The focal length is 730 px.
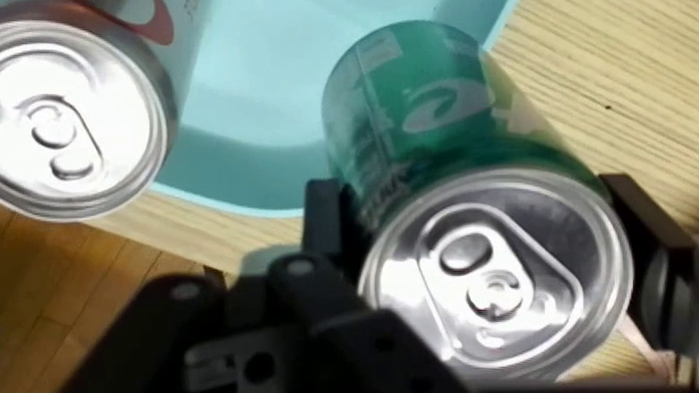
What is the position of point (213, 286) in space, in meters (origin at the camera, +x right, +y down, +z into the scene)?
(-0.022, 0.014, 0.119)

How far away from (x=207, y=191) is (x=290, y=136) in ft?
0.147

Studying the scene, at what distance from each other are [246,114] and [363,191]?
6.24 inches

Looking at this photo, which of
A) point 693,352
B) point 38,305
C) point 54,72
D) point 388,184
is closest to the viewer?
point 693,352

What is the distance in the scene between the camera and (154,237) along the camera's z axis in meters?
0.331

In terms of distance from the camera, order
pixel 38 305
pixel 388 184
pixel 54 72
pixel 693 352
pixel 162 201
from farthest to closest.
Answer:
pixel 38 305
pixel 162 201
pixel 54 72
pixel 388 184
pixel 693 352

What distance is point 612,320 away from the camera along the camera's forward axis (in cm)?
14.6

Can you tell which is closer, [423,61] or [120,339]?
[120,339]

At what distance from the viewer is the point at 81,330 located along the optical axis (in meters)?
1.331

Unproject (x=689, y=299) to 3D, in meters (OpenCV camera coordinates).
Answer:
(0.056, 0.017, 0.124)

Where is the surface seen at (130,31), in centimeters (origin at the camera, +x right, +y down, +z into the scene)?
(-5.3, -4.0, 17.4)

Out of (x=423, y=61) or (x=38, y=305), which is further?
(x=38, y=305)

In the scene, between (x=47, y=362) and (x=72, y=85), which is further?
(x=47, y=362)

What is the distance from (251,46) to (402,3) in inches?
2.39

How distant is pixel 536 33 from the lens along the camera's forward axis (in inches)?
11.52

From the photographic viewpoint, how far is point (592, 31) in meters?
0.294

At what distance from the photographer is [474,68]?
6.82 inches

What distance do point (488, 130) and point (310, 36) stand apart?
0.153m

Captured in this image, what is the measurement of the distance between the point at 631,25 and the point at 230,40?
6.31 inches

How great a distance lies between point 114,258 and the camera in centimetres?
124.5

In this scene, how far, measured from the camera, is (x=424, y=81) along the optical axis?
0.554 ft

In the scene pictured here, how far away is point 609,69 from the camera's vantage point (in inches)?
12.00
